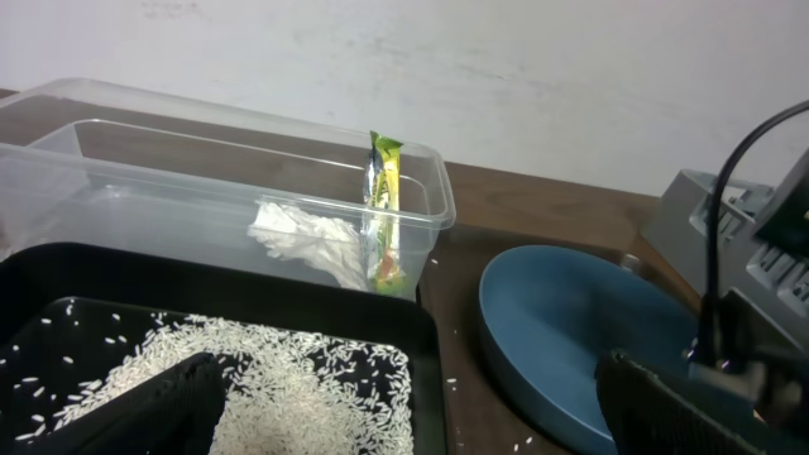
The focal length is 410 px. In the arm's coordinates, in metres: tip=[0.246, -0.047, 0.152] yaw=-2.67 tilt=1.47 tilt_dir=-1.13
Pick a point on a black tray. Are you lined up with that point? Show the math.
Black tray: pixel (54, 273)
Spot straight below the gripper: below the picture
Offset right in the picture ≈ -0.200 m
Offset up in the picture ≈ 0.145 m
Picture right, in the arm's axes = (cos(yaw), sin(yaw)) = (cos(-2.67), sin(-2.67)) = (-0.891, -0.454)
Picture up, in the arm's axes = (-sin(yaw), cos(yaw)) = (0.454, -0.891)
Move = offset right × picture right + offset up × picture up = -0.200 × (-0.891, -0.454) + 0.145 × (0.454, -0.891) = (0.244, -0.038) m
New position = tip + move = (0.246, -0.047) + (0.244, -0.038) = (0.490, -0.085) m
Length of the move = √(0.244² + (-0.038)²) = 0.247 m
Lined up (within 0.02 m)? 0.247 ≥ 0.02, so no
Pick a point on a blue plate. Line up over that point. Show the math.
Blue plate: pixel (569, 309)
Spot straight below the gripper: below the picture
Offset right in the picture ≈ 0.192 m
Offset up in the picture ≈ 0.220 m
Picture right, in the arm's axes = (cos(yaw), sin(yaw)) = (cos(-2.67), sin(-2.67)) = (-0.891, -0.454)
Picture up, in the arm's axes = (-sin(yaw), cos(yaw)) = (0.454, -0.891)
Move = offset right × picture right + offset up × picture up = 0.192 × (-0.891, -0.454) + 0.220 × (0.454, -0.891) = (-0.071, -0.283) m
New position = tip + move = (0.246, -0.047) + (-0.071, -0.283) = (0.175, -0.330) m
Length of the move = √((-0.071)² + (-0.283)²) = 0.292 m
Lined up already (within 0.02 m)? 0.292 ≥ 0.02, so no
